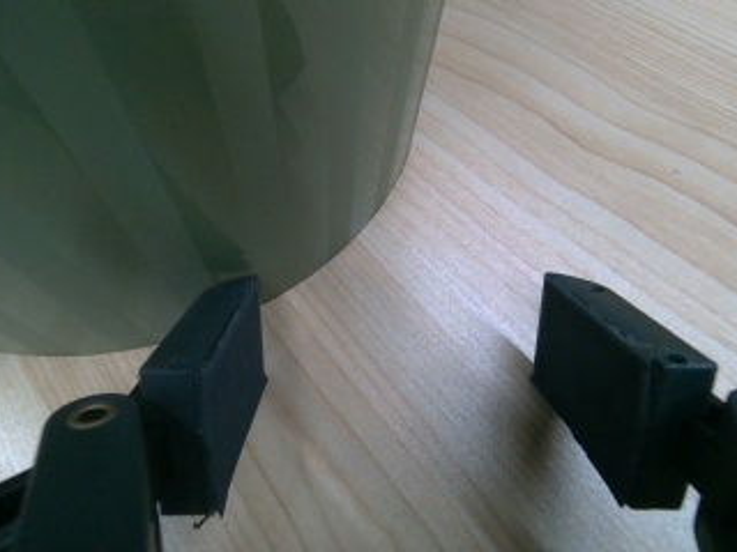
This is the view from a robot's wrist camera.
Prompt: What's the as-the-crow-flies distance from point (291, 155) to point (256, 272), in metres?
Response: 0.023 metres

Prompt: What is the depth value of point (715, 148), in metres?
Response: 0.142 metres

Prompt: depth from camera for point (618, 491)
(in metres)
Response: 0.071 metres

